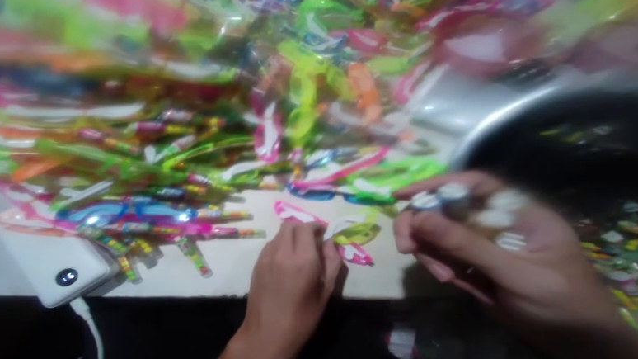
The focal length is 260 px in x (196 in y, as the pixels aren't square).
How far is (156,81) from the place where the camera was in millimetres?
225

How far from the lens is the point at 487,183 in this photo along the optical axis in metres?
0.160

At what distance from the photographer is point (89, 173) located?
0.222 m

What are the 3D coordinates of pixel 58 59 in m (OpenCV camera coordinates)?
(-0.214, -0.132, 0.186)

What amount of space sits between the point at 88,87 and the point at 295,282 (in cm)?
29.2

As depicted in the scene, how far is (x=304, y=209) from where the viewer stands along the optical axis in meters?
0.320

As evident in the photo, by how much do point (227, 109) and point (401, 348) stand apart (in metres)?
0.712

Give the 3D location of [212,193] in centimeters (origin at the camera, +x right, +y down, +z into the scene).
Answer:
(-12.5, 2.1, 28.9)

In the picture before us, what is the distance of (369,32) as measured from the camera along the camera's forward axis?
18.59 inches

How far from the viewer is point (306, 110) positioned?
0.311 metres

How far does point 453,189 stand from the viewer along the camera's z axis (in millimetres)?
154

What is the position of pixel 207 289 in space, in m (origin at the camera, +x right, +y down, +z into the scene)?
(-0.121, 0.158, 0.264)

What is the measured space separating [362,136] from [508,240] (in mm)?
235

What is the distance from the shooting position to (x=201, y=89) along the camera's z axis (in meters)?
0.260

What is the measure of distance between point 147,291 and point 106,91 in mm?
270

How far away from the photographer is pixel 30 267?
211 mm

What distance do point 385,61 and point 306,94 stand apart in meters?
0.223
